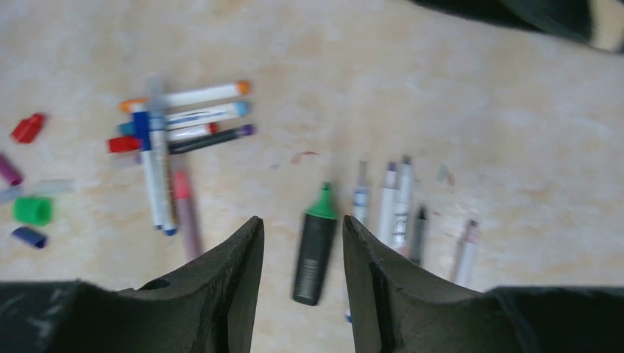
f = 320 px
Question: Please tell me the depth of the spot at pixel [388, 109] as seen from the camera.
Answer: roughly 25.0 cm

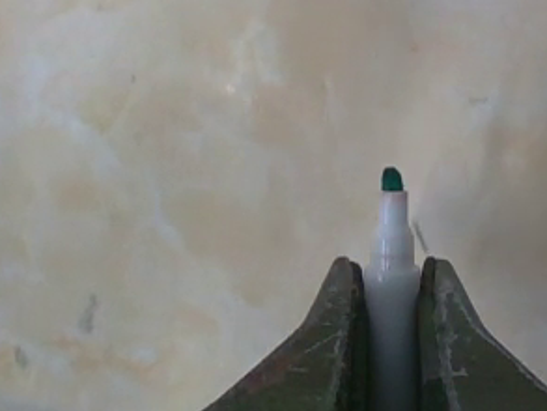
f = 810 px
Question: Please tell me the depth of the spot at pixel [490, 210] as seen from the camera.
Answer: roughly 17.0 cm

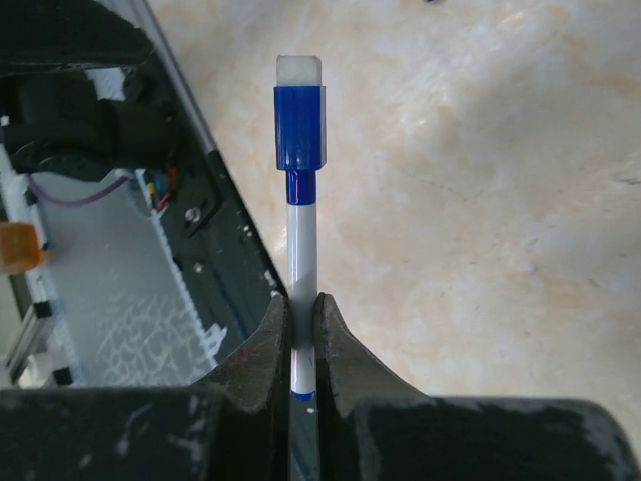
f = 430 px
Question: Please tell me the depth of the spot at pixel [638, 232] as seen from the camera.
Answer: roughly 19.5 cm

